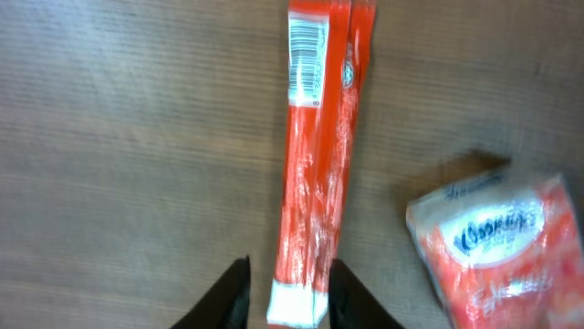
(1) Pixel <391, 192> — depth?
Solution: The depth is 0.14 m.
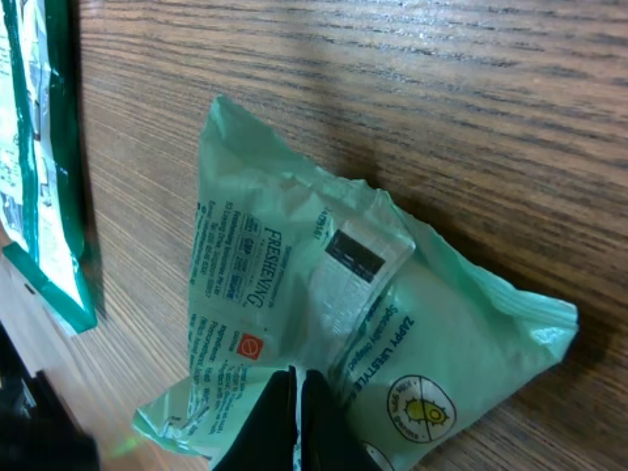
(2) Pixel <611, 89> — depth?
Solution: The depth is 0.07 m.
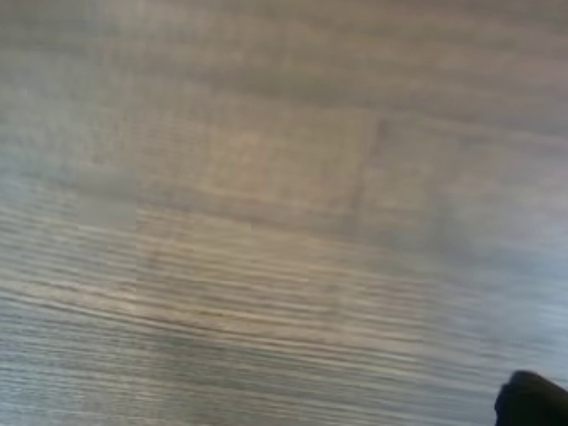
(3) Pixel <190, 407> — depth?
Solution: The depth is 0.24 m.
